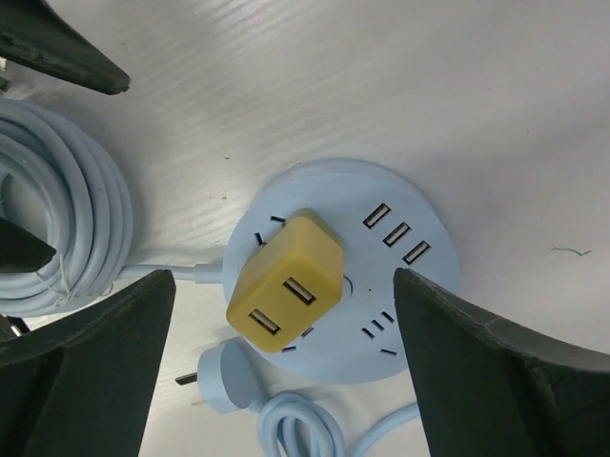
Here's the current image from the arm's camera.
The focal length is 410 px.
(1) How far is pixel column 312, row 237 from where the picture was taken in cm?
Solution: roughly 15.2 centimetres
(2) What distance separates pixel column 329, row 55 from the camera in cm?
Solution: roughly 18.1 centimetres
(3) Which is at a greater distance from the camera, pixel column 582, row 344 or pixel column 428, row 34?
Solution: pixel column 582, row 344
